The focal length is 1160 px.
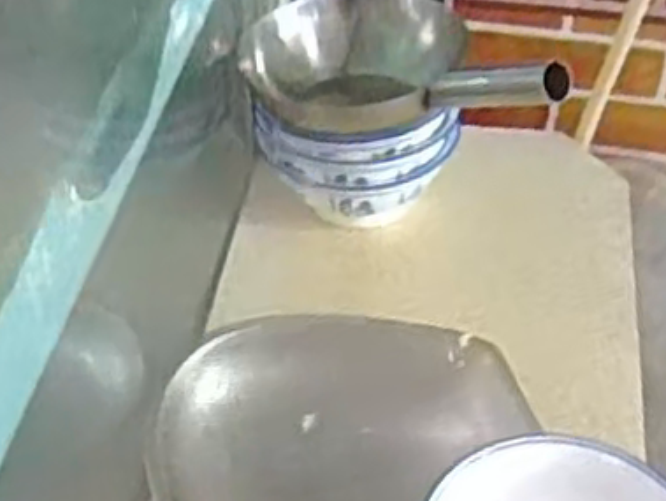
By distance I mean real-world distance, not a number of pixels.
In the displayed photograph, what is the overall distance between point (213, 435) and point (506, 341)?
0.913ft

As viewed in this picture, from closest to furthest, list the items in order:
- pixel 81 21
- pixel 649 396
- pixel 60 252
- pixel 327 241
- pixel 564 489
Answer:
1. pixel 60 252
2. pixel 564 489
3. pixel 649 396
4. pixel 327 241
5. pixel 81 21

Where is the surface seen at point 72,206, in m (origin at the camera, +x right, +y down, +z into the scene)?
(-0.145, -0.024, 0.654)

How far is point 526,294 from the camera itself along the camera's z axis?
101.8cm

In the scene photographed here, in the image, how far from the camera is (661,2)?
1.16 metres

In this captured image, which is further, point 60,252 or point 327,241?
point 327,241

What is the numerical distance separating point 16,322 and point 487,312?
0.51m

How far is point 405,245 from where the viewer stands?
106.1cm

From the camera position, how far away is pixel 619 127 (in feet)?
4.12

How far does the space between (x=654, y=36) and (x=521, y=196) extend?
9.86 inches

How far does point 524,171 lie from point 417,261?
14.3cm

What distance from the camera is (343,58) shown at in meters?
1.03

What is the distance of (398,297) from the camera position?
1.03 meters

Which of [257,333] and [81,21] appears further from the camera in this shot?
[81,21]

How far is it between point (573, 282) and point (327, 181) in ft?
0.77

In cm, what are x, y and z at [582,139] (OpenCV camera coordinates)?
(24.9, -11.0, 115.8)

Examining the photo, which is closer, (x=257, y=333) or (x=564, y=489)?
(x=564, y=489)

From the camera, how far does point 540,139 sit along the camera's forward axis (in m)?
1.13

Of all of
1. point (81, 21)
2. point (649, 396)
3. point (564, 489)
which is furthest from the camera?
point (81, 21)

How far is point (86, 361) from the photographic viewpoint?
884 millimetres

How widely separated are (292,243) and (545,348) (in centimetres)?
25.3

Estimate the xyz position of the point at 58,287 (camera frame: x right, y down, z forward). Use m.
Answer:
(-0.149, 0.020, 0.635)

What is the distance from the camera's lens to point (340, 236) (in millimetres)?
1075
